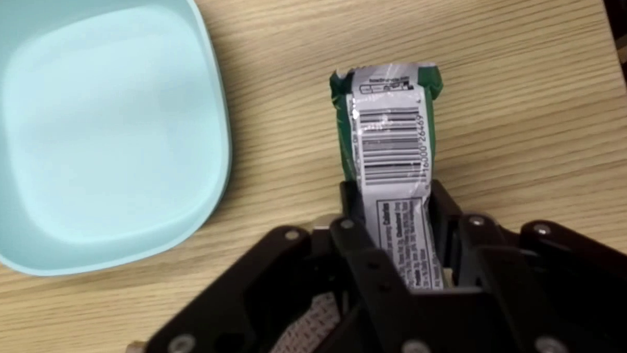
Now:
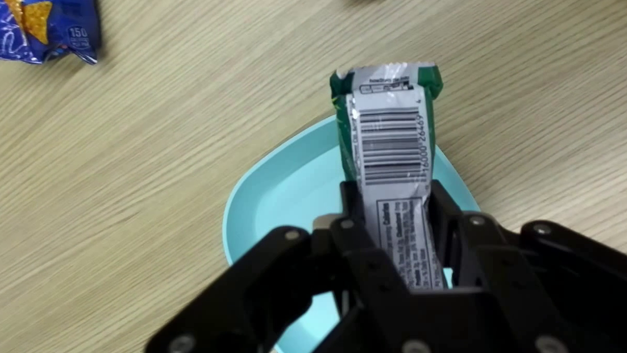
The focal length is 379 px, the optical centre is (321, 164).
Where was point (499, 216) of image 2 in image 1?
[263, 137]
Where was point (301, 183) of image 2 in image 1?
[74, 40]
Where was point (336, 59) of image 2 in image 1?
out of view
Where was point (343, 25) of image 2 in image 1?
out of view
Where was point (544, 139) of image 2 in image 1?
[332, 67]
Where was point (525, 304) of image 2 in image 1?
on the gripper
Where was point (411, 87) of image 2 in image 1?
moved
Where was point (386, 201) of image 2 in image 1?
moved
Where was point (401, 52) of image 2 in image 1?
out of view
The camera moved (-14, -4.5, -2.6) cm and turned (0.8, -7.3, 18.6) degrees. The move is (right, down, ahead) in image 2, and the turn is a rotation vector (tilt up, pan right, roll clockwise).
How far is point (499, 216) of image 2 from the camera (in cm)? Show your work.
In image 1: (263, 137)
Lens distortion: small
Corrected for the turn = (263, 137) rotated by (-0.8, 7.3, -18.6) degrees = (306, 154)
Shift in x = 306 - 499 = -193 px
Pixels from centre = 306 - 321 = -15 px
Depth = (focal length × move right - pixels from centre × move ahead) / shift = (379 × (-14) - (-15) × (-2.6)) / (-193) = (-5306 - 39) / (-193) = -5345 / (-193) = 27.7 cm
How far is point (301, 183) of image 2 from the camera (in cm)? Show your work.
In image 1: (74, 40)
Lens distortion: small
Corrected for the turn = (74, 40) rotated by (-0.8, 7.3, -18.6) degrees = (115, 126)
Shift in x = 115 - 301 = -186 px
Pixels from centre = 115 - 321 = -206 px
Depth = (focal length × move right - pixels from centre × move ahead) / shift = (379 × (-14) - (-206) × (-2.6)) / (-186) = (-5306 - 535.6) / (-186) = -5841.6 / (-186) = 31.4 cm
